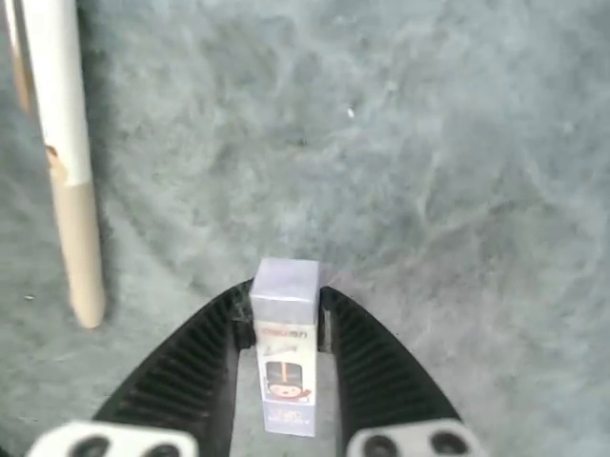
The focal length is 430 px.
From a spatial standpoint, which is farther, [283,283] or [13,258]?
[13,258]

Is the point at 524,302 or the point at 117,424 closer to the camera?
the point at 117,424

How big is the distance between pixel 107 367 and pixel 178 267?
0.217 ft

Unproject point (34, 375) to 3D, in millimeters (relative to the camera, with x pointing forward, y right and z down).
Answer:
(187, -121, 64)

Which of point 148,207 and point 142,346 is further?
point 142,346

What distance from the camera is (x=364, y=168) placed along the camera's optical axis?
12.5cm

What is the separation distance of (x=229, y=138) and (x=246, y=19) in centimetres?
3.2

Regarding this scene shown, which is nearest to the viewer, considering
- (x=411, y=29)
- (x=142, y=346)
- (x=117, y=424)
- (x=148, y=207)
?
(x=117, y=424)

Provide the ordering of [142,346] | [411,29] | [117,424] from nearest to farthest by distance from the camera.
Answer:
[117,424], [411,29], [142,346]

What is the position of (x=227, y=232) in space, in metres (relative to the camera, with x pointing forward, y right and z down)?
(0.141, -0.029, 0.001)

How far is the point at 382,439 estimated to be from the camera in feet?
0.254

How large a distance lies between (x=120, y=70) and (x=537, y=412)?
19.0 centimetres

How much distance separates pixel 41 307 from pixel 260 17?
0.137 meters

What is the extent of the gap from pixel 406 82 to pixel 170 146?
0.228ft

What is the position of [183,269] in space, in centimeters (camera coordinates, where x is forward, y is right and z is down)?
(15.1, -4.6, 1.4)

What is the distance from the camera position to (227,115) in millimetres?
121

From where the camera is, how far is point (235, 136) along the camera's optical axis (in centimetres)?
12.4

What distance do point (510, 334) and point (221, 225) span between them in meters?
0.107

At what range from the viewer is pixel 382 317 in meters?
0.154

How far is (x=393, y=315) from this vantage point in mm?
153

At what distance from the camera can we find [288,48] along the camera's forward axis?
4.33 inches

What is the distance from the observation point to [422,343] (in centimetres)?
15.9

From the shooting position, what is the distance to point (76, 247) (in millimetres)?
142
